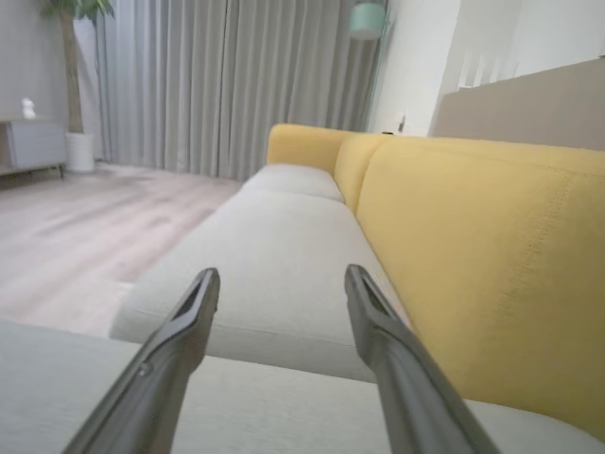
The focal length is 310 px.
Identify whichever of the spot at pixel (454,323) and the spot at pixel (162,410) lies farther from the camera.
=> The spot at pixel (454,323)
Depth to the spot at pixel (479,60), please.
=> 149.9 centimeters
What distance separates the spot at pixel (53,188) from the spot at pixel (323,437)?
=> 279.8 centimeters
